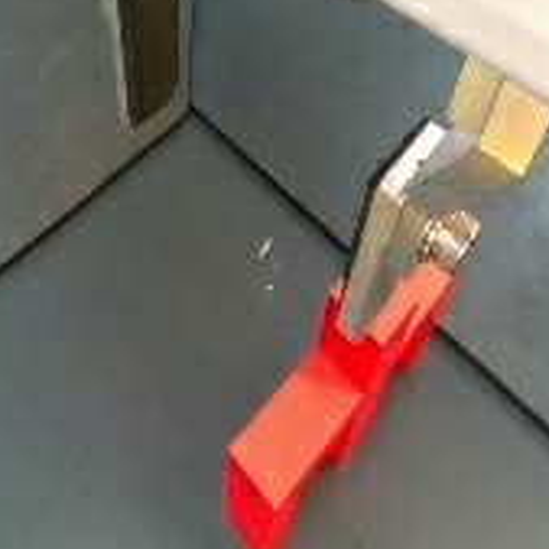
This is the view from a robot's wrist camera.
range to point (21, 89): 35 cm
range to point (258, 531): 25 cm
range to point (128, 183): 40 cm
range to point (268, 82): 41 cm
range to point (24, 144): 35 cm
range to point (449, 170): 11 cm
